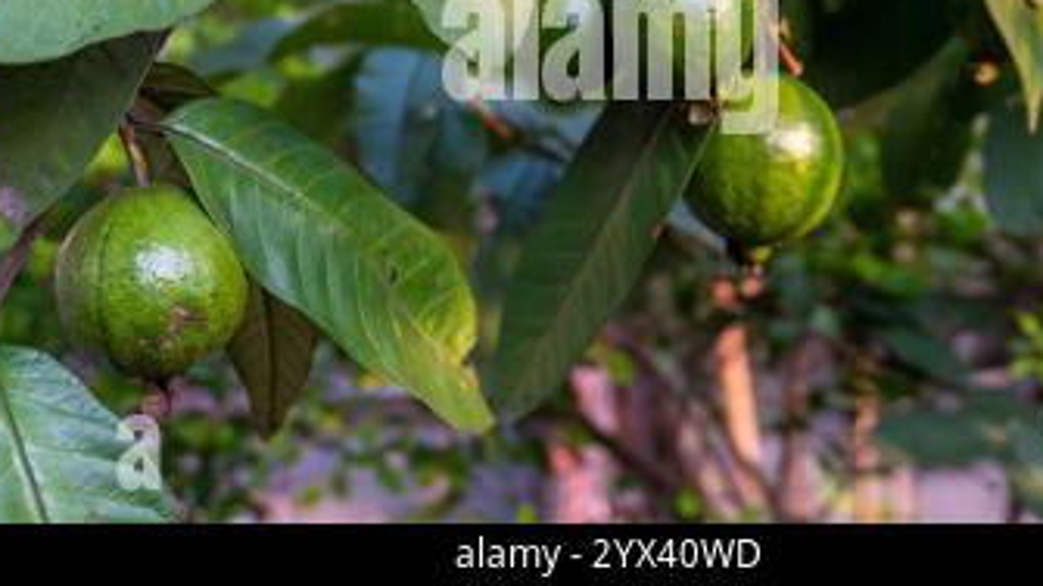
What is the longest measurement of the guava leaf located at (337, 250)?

That's around 106 millimeters.

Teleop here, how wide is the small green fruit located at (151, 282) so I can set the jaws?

Around 44 millimeters across.

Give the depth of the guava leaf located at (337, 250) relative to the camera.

It's about 626 millimeters away.

